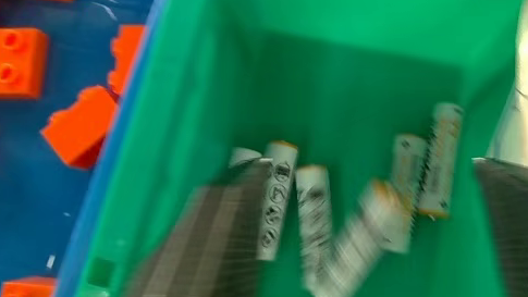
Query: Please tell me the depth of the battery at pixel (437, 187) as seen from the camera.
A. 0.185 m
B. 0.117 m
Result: A
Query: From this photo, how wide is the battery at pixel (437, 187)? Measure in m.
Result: 0.013 m.
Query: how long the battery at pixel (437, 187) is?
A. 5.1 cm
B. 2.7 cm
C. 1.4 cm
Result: A
